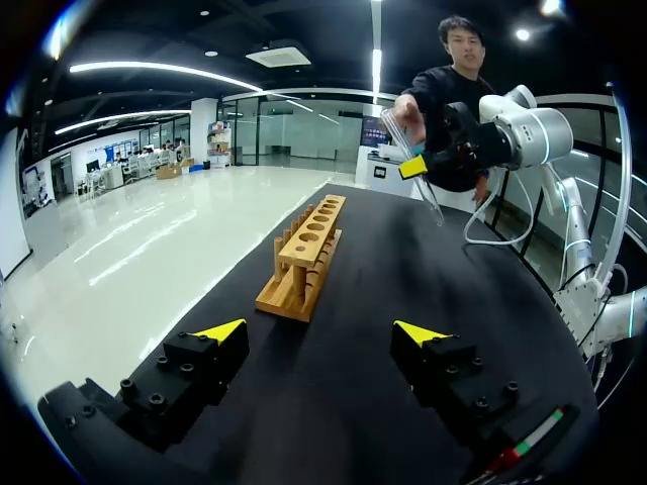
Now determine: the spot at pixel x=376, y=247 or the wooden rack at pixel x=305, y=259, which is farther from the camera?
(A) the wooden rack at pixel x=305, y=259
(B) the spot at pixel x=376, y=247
B
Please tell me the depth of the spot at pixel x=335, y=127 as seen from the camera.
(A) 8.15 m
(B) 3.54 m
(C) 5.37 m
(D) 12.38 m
C
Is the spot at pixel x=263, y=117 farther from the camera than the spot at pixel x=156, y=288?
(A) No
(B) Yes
B
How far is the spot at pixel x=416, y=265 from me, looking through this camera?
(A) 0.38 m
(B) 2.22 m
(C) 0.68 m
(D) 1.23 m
A
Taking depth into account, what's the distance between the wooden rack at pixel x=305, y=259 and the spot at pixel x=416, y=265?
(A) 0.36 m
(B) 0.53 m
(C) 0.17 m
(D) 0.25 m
D
